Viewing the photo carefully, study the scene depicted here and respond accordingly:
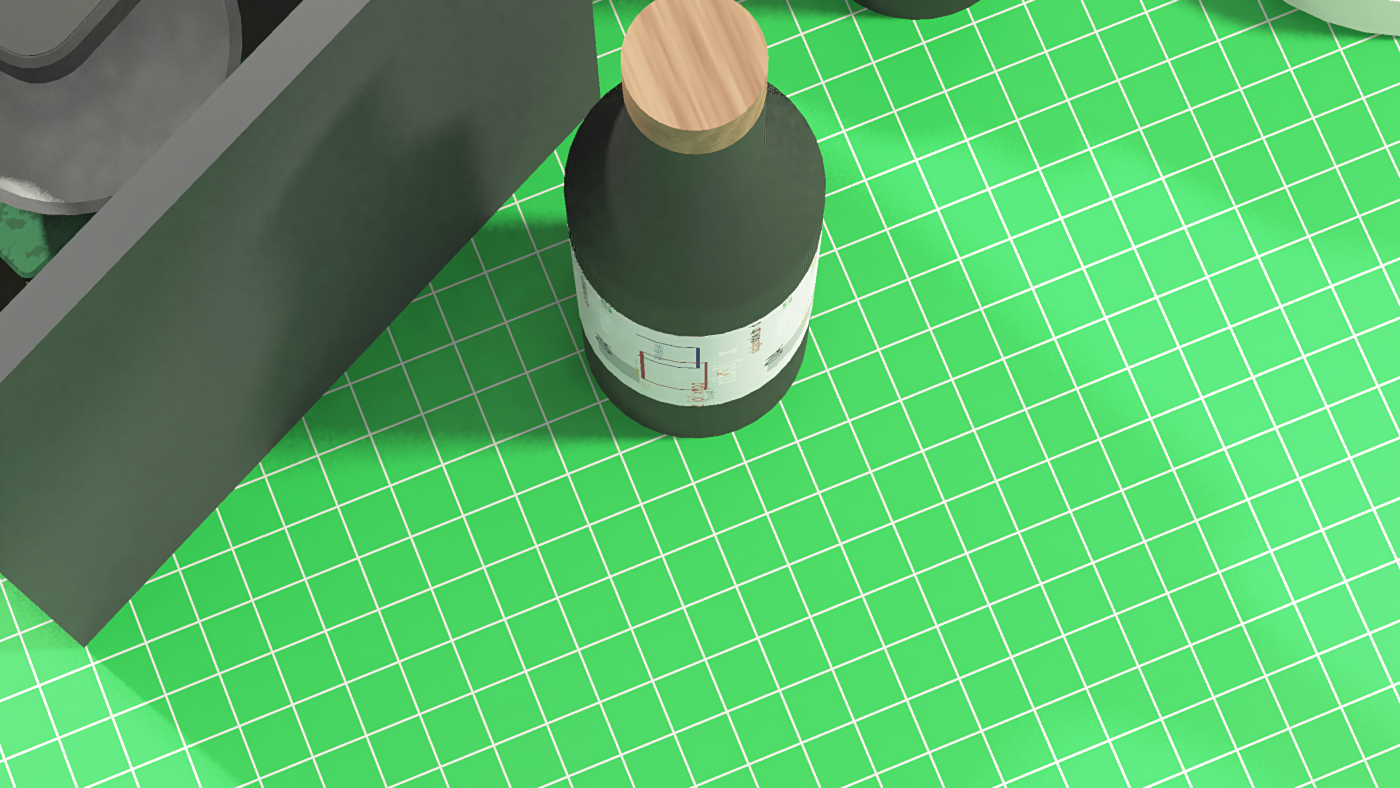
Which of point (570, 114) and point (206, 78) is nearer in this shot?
point (206, 78)

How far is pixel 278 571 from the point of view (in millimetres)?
941

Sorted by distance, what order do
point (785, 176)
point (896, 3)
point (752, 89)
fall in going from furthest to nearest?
point (896, 3) > point (785, 176) > point (752, 89)

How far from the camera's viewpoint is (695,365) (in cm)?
86.6

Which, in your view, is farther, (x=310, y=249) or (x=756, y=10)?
(x=756, y=10)

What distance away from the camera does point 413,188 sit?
0.88 m

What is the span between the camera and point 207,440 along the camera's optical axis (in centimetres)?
88.9

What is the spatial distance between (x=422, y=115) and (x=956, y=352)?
0.18 metres

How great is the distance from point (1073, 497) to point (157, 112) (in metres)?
0.26

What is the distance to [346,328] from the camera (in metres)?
0.92

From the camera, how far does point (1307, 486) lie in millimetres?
946

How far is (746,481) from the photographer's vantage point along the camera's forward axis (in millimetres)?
947

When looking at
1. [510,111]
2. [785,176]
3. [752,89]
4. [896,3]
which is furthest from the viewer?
[896,3]

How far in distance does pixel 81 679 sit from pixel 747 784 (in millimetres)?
175

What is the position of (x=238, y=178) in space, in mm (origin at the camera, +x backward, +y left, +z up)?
(-758, 97, 45)

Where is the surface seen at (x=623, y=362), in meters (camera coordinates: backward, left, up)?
(-0.888, 0.019, 0.008)

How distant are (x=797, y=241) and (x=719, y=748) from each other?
175 mm

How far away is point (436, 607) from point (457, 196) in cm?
10.9

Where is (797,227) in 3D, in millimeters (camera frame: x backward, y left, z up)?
(-808, -22, 37)

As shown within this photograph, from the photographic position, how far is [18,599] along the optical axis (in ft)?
3.08

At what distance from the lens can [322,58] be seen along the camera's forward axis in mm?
746

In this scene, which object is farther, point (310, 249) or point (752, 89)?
point (310, 249)

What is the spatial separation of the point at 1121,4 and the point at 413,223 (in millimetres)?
210
